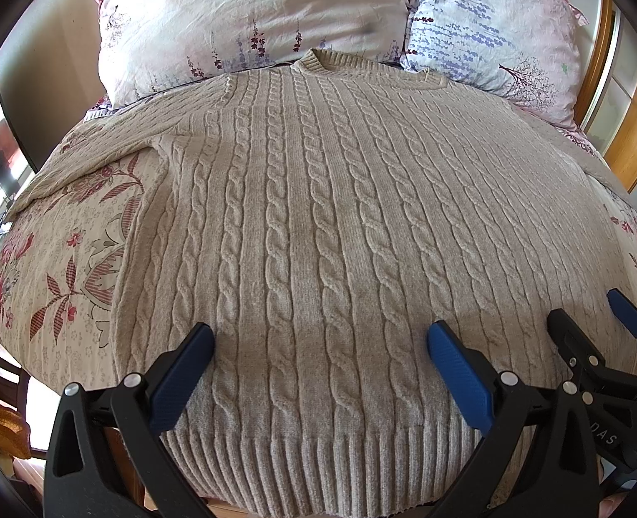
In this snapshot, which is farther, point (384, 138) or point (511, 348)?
point (384, 138)

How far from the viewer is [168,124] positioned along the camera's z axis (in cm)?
21.5

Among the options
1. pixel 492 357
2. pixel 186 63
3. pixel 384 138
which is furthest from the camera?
pixel 186 63

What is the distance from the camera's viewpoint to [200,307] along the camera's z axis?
11.6cm

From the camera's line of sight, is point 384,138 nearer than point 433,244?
No

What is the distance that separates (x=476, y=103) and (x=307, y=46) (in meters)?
0.249

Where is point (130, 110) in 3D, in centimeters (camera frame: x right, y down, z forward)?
(-30.8, -23.9, 28.0)

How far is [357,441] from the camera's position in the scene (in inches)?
3.30

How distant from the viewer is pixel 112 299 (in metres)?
0.123

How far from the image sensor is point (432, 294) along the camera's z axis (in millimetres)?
117

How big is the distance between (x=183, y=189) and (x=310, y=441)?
166 mm

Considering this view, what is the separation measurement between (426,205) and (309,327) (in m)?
0.101

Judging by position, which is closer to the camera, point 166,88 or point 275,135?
point 275,135

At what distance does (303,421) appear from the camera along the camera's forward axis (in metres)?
0.090

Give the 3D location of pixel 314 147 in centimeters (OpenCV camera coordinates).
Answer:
(-0.3, -8.2, 17.6)

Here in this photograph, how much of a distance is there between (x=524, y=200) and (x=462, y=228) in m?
0.083

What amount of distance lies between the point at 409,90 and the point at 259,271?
0.293m

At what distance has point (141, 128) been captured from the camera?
8.76 inches

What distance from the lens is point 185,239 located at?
13.7 cm

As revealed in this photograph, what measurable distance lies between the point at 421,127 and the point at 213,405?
0.827 ft

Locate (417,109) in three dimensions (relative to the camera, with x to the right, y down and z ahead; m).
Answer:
(0.103, -0.157, 0.221)

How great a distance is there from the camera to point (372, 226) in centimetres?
13.8

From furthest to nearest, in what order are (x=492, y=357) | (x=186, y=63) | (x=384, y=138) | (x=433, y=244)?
(x=186, y=63), (x=384, y=138), (x=433, y=244), (x=492, y=357)
